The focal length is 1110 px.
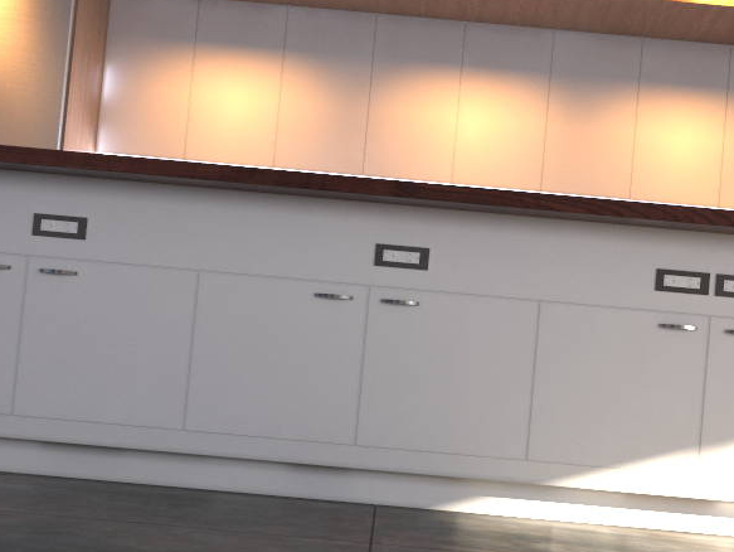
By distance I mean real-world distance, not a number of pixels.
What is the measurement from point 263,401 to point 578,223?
109 centimetres

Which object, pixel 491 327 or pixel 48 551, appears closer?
pixel 48 551

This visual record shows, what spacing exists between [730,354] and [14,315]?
7.09ft

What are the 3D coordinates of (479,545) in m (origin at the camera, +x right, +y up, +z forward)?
(0.26, -0.62, 2.52)

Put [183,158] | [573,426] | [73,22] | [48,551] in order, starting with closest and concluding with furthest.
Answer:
[48,551] → [573,426] → [73,22] → [183,158]

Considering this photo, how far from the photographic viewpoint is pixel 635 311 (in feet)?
11.0

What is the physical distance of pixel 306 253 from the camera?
3.39m

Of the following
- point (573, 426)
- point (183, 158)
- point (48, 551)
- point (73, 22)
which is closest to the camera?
point (48, 551)

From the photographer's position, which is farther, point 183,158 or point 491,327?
point 183,158

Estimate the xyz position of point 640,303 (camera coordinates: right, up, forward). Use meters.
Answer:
(0.83, -0.08, 3.35)

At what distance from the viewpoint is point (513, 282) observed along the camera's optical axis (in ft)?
11.0

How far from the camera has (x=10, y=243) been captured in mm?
3412

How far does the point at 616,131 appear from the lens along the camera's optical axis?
20.1 ft

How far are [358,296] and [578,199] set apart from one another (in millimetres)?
712

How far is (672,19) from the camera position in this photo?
589 centimetres

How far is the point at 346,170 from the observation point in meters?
6.13

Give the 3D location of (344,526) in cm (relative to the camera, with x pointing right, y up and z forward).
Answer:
(-6, -61, 268)

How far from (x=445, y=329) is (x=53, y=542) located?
1607mm

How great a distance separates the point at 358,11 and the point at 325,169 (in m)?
0.88

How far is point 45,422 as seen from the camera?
3.35m

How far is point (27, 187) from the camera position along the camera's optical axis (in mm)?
3430

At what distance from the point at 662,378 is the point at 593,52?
325 centimetres
